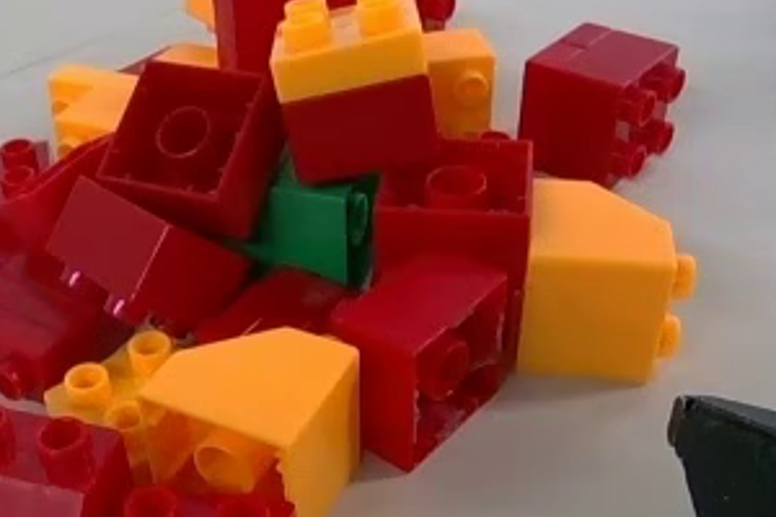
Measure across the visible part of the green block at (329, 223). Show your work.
Real size ≈ 2.2 cm
Opposite edges: (267, 207), (370, 234)
Apparent size = sqrt((370 - 267)^2 + (234 - 207)^2) = 106 px
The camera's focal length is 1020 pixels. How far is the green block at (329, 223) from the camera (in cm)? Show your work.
Distance = focal length * real size / apparent size = 1020 * 2.2 / 106 = 21.2 cm
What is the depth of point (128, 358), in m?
0.195
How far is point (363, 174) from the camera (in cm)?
20.6
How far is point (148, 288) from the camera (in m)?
0.198
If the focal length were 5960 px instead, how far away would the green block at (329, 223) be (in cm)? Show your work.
Distance = focal length * real size / apparent size = 5960 * 2.2 / 106 = 123.7 cm
